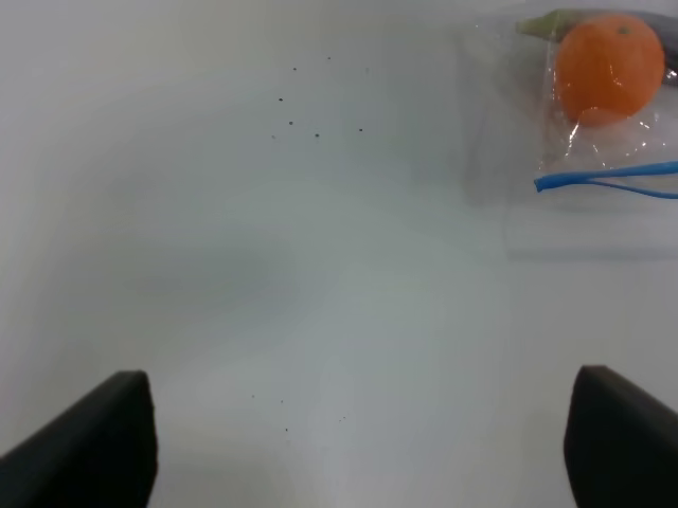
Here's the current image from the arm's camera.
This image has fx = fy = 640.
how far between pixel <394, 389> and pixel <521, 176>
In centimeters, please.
19.0
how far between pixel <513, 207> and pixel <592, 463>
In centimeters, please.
34.2
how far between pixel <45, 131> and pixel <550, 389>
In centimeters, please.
37.9
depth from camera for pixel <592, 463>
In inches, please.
4.4
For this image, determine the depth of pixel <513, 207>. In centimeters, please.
43.9
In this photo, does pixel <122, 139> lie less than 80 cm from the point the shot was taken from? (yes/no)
yes
